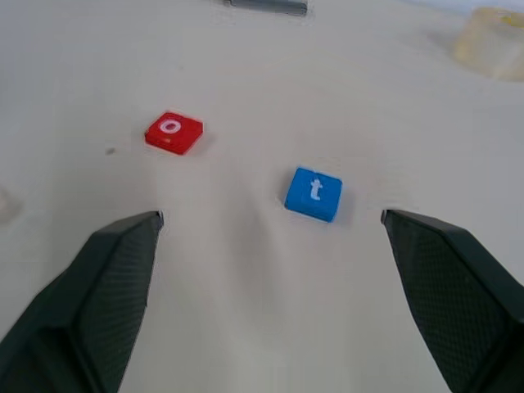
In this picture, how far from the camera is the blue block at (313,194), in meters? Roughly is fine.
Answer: 0.20m
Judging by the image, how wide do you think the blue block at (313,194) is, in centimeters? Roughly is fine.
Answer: 3cm
